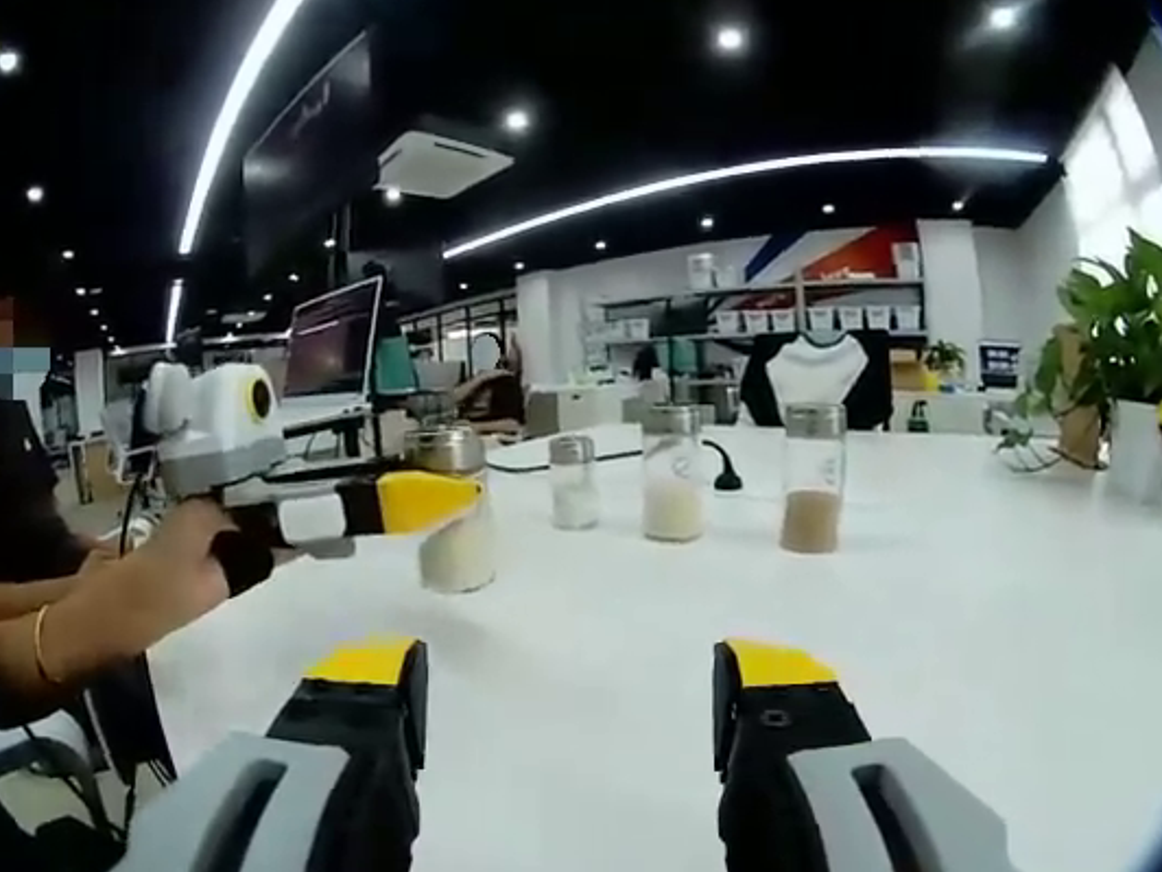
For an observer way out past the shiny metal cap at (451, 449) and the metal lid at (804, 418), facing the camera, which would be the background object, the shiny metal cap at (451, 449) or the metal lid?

the shiny metal cap

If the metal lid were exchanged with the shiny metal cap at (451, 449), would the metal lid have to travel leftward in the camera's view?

yes

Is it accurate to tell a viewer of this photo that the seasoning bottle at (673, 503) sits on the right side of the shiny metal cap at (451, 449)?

yes

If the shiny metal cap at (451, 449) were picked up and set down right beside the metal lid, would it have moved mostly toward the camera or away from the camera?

away from the camera

